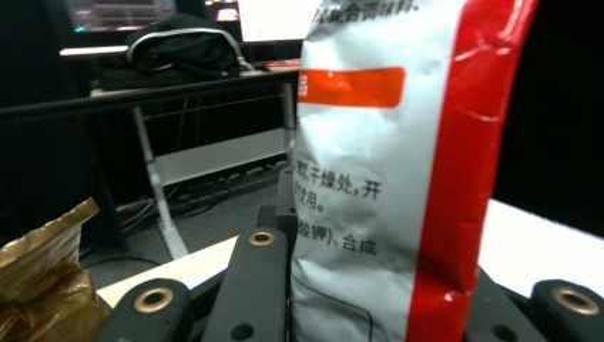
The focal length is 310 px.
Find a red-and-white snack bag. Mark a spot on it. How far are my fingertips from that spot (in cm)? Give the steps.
Where the fingertips would meet: at (328, 191), depth ≈ 11.4 cm
Red-and-white snack bag: at (399, 177), depth ≈ 5.8 cm
Ahead = object depth − fingertip depth = 5.8 − 11.4 = -5.6 cm
Right of the fingertips ≈ 0.9 cm
Down from the fingertips ≈ -0.6 cm
Straight-line distance = √(ahead² + right² + down²) = √((-5.6)² + 0.9² + (-0.6)²) = 5.7 cm
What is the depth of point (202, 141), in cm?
171.5
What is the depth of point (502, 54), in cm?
4.8
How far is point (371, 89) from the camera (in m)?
0.06
